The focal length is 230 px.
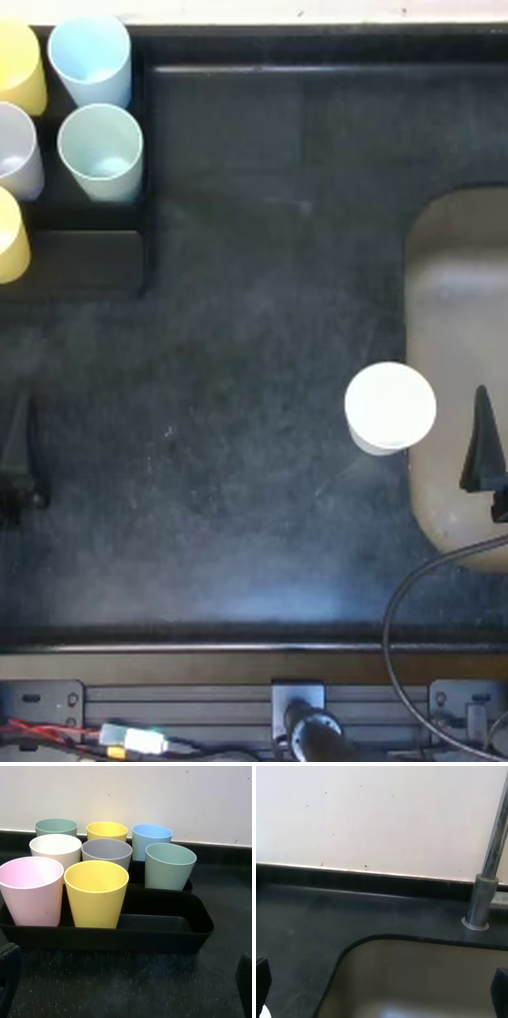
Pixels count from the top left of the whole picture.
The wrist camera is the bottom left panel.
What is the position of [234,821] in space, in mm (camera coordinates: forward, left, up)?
(476, -225, 146)

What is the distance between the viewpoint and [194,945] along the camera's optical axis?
0.280 meters

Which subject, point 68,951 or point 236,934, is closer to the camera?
point 68,951

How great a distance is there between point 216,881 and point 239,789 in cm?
17.9

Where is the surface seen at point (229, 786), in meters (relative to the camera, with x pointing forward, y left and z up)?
(0.437, -0.196, 0.202)

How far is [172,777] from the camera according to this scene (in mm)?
421

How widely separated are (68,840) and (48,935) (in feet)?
0.560

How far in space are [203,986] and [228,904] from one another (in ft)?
0.606

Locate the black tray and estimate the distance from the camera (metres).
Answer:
(108, 936), 0.264 metres

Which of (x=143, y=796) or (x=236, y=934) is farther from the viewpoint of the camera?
(x=143, y=796)

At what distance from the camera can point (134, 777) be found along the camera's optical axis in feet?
1.369

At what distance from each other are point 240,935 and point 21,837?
447 millimetres

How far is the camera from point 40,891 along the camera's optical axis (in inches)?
9.34

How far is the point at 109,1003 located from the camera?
0.228 meters

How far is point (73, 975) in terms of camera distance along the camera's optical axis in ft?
0.821

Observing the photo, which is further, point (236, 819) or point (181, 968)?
point (236, 819)

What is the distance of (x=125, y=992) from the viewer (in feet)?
0.788

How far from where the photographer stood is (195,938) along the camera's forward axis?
270 millimetres
